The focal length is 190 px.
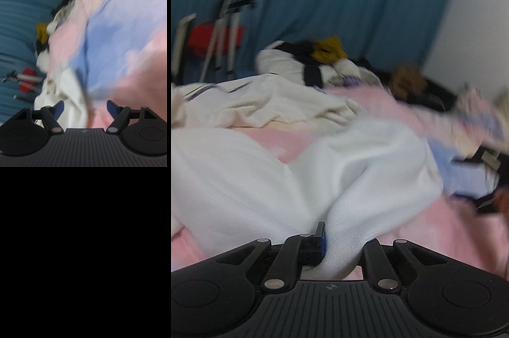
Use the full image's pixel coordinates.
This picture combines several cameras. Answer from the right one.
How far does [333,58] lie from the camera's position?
107.3cm

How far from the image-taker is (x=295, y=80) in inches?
37.87

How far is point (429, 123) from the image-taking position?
28.22 inches

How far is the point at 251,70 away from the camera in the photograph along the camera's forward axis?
127.6 cm

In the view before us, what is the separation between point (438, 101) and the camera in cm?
122.0

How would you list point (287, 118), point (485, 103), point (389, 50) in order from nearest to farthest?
1. point (287, 118)
2. point (485, 103)
3. point (389, 50)

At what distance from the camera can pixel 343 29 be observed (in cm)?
131.5

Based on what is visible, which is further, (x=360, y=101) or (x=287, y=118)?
(x=360, y=101)

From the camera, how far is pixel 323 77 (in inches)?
40.83

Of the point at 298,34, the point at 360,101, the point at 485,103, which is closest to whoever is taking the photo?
the point at 360,101

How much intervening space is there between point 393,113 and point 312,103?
287 mm

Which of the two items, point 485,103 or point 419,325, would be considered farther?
point 485,103

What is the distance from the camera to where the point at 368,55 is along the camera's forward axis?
5.023 feet

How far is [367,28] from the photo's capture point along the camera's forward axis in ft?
4.44

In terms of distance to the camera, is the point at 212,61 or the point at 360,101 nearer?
the point at 360,101

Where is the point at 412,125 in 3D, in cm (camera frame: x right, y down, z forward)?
(24.8, -15.0, 62.4)

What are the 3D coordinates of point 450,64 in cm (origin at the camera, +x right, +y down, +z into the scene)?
(112.4, -107.3, 154.0)

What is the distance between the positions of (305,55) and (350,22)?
23.53 inches

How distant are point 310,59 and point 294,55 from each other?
120 mm

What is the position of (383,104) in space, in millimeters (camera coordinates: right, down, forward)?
(149, -220, 629)

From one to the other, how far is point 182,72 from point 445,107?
69.43 inches

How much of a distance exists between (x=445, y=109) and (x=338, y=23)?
1.08 meters

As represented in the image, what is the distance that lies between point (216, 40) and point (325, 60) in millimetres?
768
